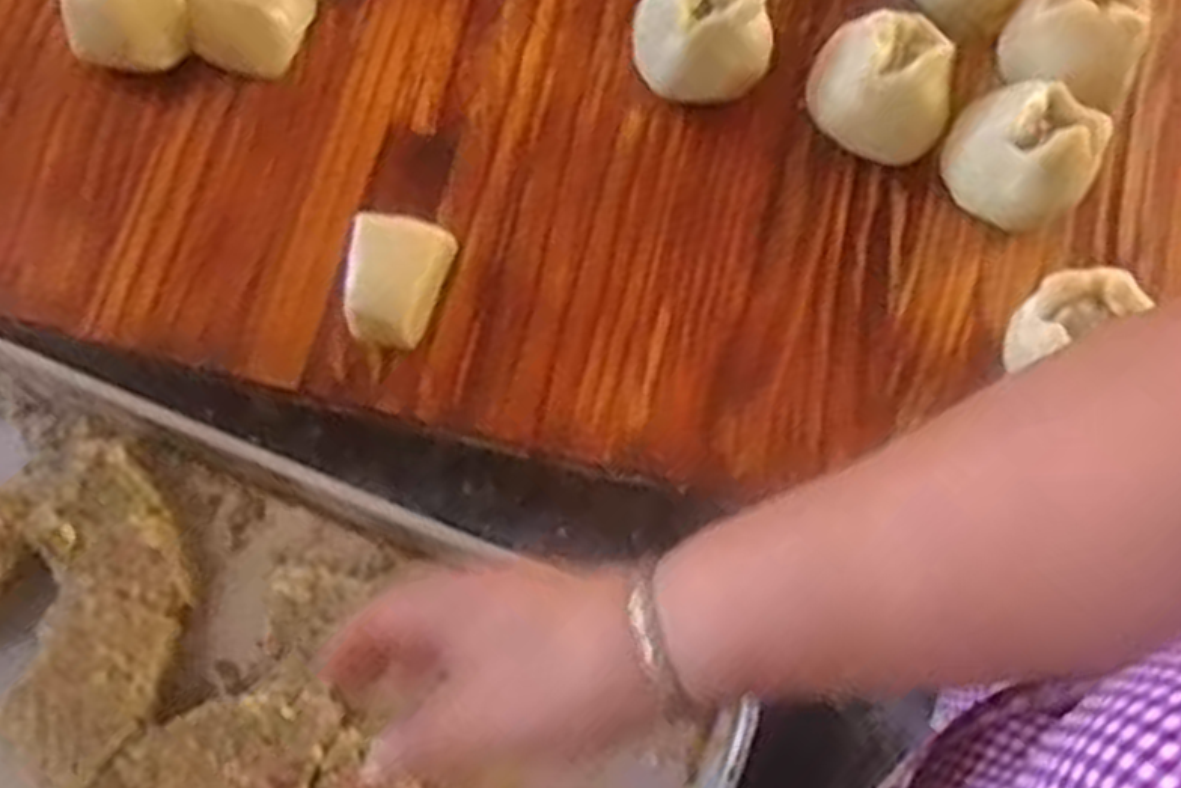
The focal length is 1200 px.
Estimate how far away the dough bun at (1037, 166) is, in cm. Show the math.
Edge pixels: (939, 156), (1105, 156)
Physical size ≈ 8.7 cm
Size in pixels = 1105 - 939 = 166 px
Depth = focal length * physical size / size in pixels = 1200 * 8.7 / 166 = 62.9 cm
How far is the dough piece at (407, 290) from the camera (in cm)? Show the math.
Edge pixels: (409, 216), (382, 349)
Physical size ≈ 7.0 cm
Size in pixels = sqrt((409 - 382)^2 + (349 - 216)^2) = 136 px
Depth = focal length * physical size / size in pixels = 1200 * 7.0 / 136 = 61.8 cm
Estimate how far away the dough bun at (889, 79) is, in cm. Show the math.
Edge pixels: (879, 9), (879, 166)
Physical size ≈ 8.4 cm
Size in pixels = 166 - 9 = 157 px
Depth = focal length * physical size / size in pixels = 1200 * 8.4 / 157 = 64.2 cm
